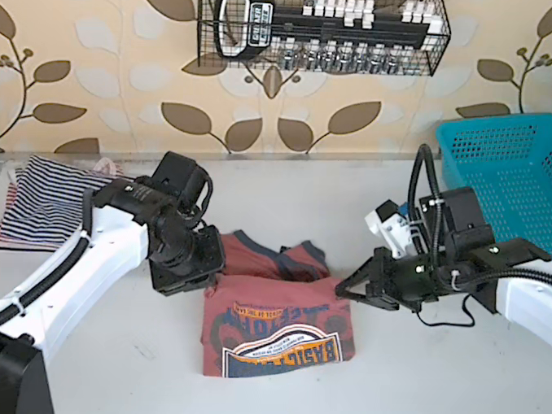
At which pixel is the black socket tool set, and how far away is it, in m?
(328, 32), 0.845 m
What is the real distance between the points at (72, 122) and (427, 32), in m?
0.695
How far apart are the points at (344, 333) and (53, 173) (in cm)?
60.5
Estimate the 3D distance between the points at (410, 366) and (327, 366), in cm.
14.1
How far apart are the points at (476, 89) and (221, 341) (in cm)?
68.6
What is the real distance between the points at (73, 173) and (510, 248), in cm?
77.0
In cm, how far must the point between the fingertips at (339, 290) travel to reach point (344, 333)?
7.1
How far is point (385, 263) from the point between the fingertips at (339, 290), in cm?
10.7
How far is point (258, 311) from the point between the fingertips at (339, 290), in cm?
12.0
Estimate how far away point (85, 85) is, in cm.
113.3
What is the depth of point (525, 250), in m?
0.648
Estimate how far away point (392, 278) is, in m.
0.765
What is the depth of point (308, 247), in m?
1.077
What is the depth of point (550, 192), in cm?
116.4
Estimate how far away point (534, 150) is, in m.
1.177
